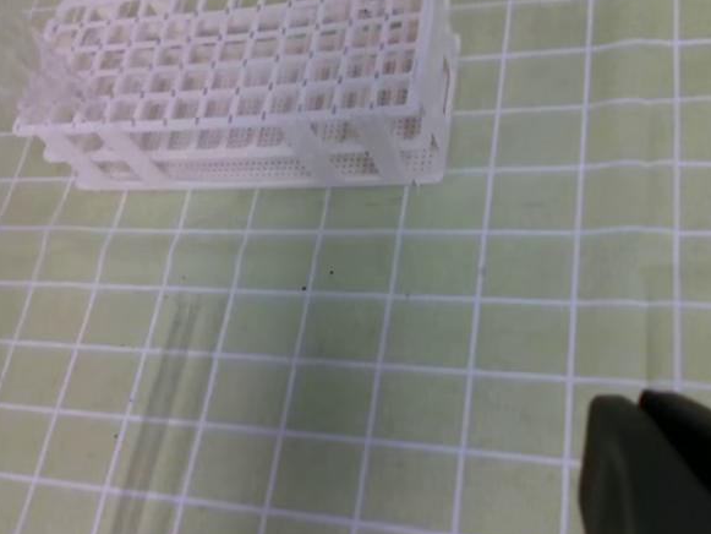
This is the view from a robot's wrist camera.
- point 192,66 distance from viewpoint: 0.427 m
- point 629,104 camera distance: 0.409 m
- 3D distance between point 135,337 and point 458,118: 0.229 m
